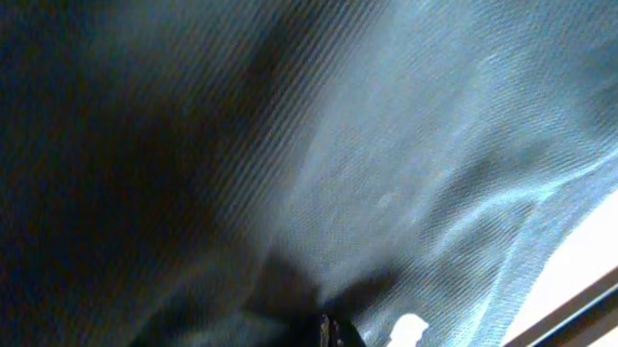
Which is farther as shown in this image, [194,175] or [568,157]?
[568,157]

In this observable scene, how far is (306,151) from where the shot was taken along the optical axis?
0.067 m

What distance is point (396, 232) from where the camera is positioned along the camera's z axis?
8.6 cm

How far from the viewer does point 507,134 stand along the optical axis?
0.281 feet

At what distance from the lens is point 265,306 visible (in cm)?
8.2

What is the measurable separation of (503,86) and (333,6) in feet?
0.142

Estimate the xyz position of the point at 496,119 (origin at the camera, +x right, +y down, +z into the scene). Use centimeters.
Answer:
(3.9, -1.1, 8.3)

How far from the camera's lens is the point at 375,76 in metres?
0.067

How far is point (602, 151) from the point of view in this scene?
0.315ft

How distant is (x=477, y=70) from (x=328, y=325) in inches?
2.35

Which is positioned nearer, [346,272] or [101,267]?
[101,267]

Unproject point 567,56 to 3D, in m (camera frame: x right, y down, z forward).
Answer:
(0.054, -0.024, 0.082)

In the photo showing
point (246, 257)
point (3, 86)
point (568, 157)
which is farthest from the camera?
point (568, 157)

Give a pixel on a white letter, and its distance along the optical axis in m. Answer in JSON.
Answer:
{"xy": [402, 340], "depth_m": 0.099}

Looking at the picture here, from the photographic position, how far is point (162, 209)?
6.3cm

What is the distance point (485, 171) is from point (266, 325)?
5.8 cm

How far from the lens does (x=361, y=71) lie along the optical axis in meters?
0.065
